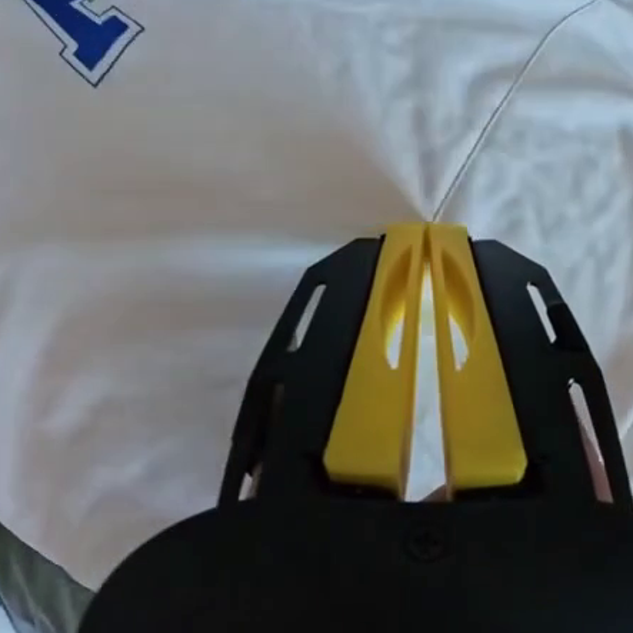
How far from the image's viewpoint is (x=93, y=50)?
0.517ft

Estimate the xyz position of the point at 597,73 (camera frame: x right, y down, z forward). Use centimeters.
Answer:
(20.5, -17.9, 21.3)

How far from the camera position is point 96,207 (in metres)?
0.16

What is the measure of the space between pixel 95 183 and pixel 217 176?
0.183 ft

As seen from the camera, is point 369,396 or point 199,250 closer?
point 369,396

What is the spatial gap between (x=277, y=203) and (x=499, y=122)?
136mm

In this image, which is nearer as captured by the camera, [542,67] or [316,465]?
[316,465]

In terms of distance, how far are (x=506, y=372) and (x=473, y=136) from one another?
0.17m

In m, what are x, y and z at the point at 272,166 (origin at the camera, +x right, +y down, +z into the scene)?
(-0.022, -0.065, 0.175)

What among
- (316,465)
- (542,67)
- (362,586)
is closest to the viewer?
(362,586)

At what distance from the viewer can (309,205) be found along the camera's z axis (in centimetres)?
17.7

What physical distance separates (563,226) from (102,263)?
0.779 ft

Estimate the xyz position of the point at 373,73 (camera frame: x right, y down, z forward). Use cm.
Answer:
(2.4, -12.2, 18.0)

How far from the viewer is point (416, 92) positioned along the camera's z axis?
0.607 ft

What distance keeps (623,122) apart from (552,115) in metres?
0.08

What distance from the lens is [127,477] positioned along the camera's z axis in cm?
16.9

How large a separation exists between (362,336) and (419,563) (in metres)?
0.05

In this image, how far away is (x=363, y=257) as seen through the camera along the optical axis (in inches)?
3.96

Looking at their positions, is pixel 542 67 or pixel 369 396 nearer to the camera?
pixel 369 396

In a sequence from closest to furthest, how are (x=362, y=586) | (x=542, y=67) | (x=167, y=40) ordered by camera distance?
(x=362, y=586)
(x=167, y=40)
(x=542, y=67)

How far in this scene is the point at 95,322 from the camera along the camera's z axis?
0.17 m

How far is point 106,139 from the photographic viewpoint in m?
0.16

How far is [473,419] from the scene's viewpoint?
0.07 meters
